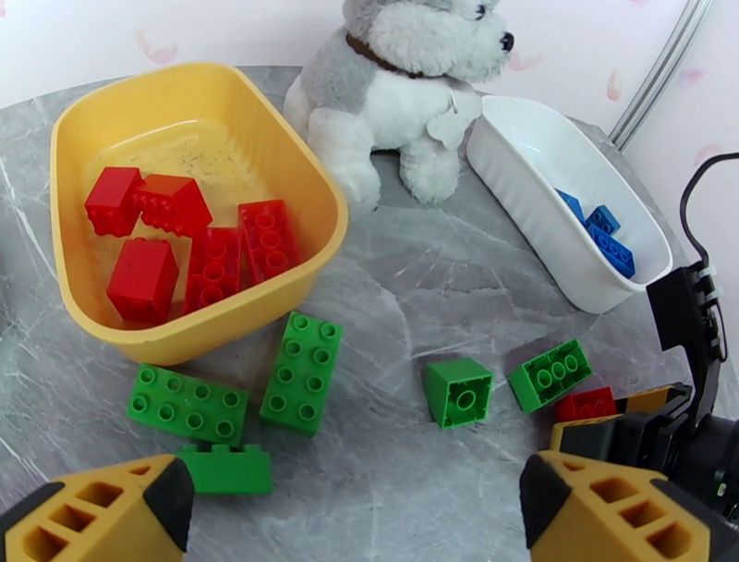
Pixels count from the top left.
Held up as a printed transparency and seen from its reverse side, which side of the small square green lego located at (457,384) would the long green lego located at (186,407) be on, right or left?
Right
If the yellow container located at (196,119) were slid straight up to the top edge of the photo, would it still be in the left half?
Yes
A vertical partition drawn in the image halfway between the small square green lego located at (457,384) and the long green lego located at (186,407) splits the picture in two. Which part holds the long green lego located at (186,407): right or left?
Left
